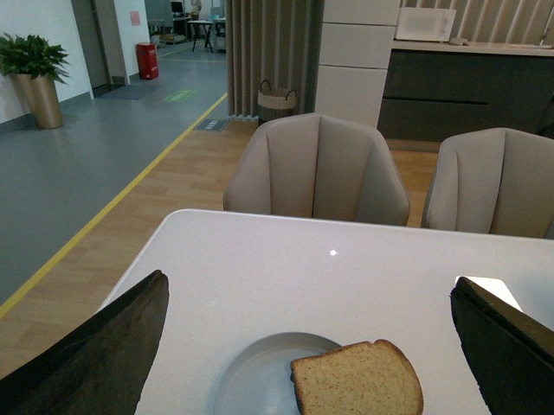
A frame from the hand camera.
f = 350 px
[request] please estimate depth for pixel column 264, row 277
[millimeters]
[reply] The depth is 634 millimeters.
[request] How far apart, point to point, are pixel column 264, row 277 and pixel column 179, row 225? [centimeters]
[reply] Around 26.5 centimeters, point to point.
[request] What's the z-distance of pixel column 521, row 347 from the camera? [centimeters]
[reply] Maybe 7.4 centimeters.
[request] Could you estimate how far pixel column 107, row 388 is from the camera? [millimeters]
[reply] 72 millimeters.
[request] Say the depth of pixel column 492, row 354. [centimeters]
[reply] The depth is 8.1 centimeters.
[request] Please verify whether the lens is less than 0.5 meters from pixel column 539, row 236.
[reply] no
